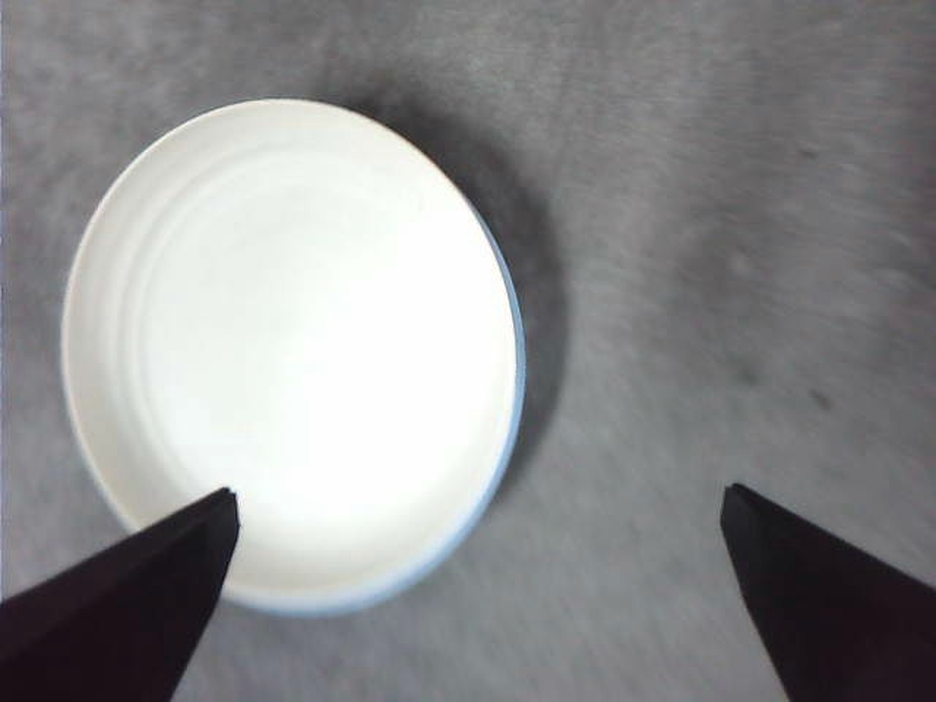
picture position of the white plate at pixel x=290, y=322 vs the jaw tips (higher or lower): higher
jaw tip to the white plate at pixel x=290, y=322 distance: 7 in
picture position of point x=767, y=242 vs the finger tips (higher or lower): higher
